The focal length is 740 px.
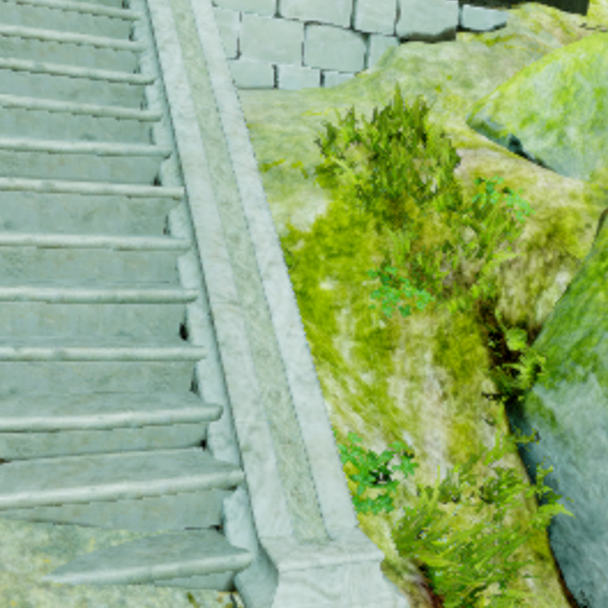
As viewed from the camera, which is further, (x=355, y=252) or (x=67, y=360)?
(x=355, y=252)

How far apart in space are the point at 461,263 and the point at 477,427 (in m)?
1.31

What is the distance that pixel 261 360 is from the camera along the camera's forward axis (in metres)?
3.92

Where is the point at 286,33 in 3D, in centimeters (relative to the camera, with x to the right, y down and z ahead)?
(-16, -267, 818)

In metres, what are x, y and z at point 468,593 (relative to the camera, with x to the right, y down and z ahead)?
(1.00, 1.75, 4.17)

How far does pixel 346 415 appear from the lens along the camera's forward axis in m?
4.62

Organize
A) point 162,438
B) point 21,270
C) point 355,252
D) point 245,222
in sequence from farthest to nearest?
1. point 355,252
2. point 245,222
3. point 21,270
4. point 162,438

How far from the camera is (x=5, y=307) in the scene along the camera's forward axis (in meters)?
3.97

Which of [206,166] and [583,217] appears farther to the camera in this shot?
[583,217]

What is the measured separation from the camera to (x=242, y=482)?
136 inches

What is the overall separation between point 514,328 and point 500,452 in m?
1.08

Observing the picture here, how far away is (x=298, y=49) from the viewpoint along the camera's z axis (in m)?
8.24

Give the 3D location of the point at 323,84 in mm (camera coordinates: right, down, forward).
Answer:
(227, -2220, 8303)

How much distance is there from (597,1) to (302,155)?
19.0ft

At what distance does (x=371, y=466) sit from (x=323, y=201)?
238 cm

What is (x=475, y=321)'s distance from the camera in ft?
18.0

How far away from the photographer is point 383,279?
5364 mm

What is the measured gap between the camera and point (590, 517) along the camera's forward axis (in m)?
4.62

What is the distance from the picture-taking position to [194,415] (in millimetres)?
3706

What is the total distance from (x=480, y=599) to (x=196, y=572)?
1.67 meters

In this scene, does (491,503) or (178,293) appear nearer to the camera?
(178,293)

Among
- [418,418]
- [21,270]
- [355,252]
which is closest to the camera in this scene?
[21,270]

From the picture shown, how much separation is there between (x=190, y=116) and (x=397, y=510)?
287 centimetres
